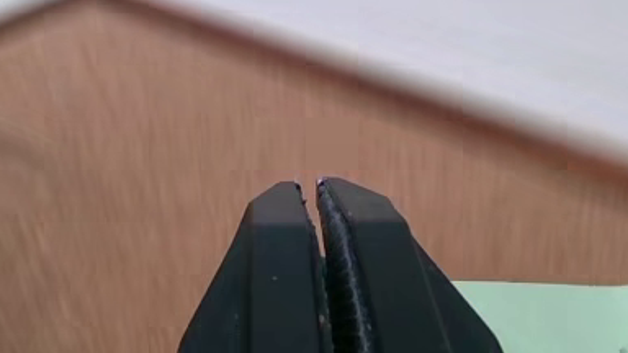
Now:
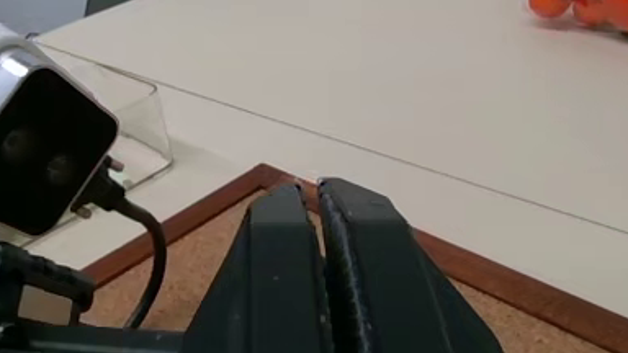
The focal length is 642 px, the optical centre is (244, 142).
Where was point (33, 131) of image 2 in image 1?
moved
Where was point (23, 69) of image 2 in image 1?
out of view
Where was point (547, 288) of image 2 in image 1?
[389, 82]
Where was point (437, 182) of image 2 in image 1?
[288, 0]
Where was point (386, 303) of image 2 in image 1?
on the gripper
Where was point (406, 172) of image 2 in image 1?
out of view
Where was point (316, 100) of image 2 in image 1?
out of view
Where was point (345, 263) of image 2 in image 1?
on the gripper
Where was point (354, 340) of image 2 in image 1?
on the gripper
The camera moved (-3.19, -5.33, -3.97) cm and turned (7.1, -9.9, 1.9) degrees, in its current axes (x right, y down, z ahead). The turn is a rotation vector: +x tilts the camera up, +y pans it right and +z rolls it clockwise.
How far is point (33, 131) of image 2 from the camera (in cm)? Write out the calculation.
In image 1: it moved, so can't triangulate
Depth by eye ≈ 16.4 cm
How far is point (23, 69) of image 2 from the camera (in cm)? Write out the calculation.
In image 1: out of view, so can't triangulate
Depth by eye ≈ 15.8 cm
